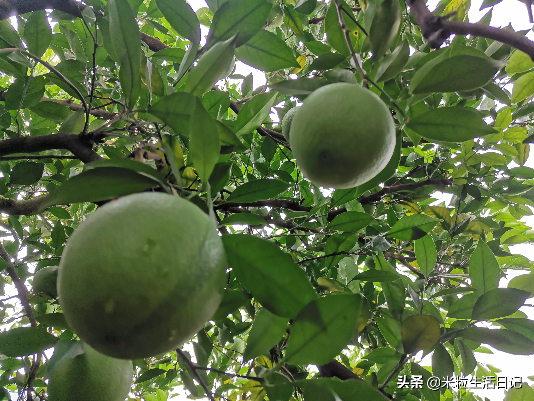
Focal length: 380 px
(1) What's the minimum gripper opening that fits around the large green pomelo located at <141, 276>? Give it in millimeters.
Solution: approximately 91 mm
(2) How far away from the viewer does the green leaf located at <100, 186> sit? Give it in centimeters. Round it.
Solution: approximately 23 cm
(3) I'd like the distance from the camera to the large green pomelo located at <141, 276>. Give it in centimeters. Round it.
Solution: approximately 19 cm
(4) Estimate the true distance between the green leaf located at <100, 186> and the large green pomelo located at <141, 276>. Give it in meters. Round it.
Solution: approximately 0.07 m
